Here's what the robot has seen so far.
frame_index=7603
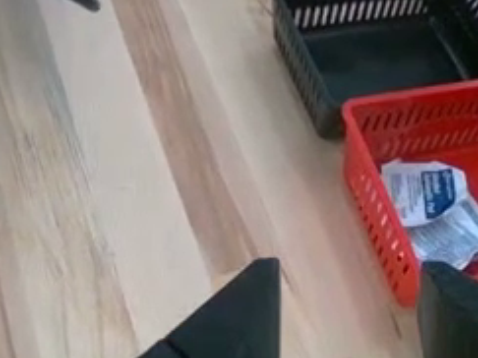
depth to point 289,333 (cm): 32.6
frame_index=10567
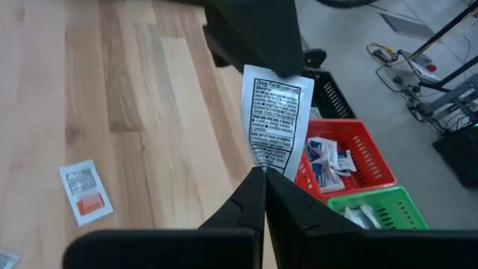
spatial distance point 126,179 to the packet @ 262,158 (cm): 21.5
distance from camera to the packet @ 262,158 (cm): 11.0
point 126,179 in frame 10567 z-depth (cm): 27.4
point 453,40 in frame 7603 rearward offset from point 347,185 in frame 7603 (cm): 6.9
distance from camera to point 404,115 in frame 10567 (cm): 247.7
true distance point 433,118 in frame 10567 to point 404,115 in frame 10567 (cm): 42.9
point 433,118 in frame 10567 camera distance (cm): 261.9
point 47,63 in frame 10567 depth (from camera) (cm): 31.3
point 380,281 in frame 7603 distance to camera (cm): 34.8
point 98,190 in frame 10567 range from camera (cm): 25.6
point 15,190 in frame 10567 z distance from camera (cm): 23.1
